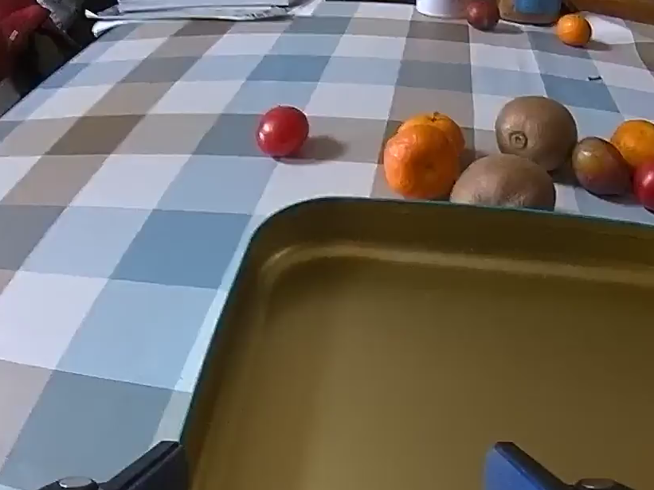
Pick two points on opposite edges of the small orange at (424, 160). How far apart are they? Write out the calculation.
Physical size ≈ 4.4 cm
Edge pixels: (383, 160), (459, 160)
Size in the image = 459 − 383 = 76 px
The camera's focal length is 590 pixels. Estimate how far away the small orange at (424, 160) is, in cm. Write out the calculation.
Distance = focal length × physical size / size in the image = 590 × 4.4 / 76 = 34.2 cm
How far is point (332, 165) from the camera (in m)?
0.38
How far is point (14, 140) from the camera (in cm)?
43.8
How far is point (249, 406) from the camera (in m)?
0.24
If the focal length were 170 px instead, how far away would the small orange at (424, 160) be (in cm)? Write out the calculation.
Distance = focal length × physical size / size in the image = 170 × 4.4 / 76 = 9.8 cm
